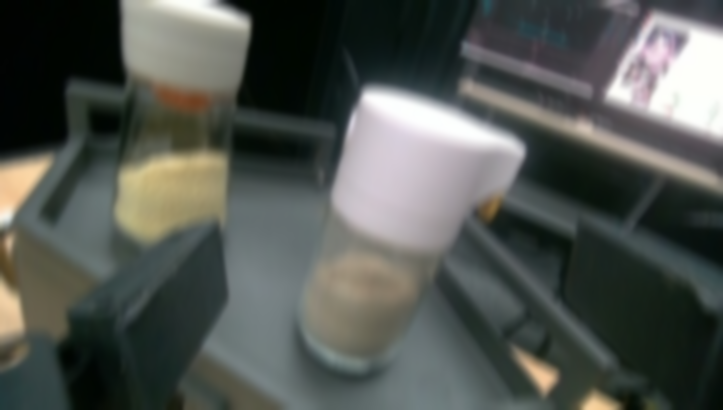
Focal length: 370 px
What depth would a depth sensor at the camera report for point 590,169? Looks like 2.18 metres.
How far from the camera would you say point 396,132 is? 0.17 metres, roughly.
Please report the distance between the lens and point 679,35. Around 1.24 metres.
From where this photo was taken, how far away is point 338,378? Estimated at 0.24 metres.
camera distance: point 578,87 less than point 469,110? Yes.
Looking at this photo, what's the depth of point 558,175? Somewhere near 2.25 metres.
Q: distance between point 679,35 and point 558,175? Around 1.09 metres.
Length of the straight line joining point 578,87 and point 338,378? Looks like 1.49 metres.
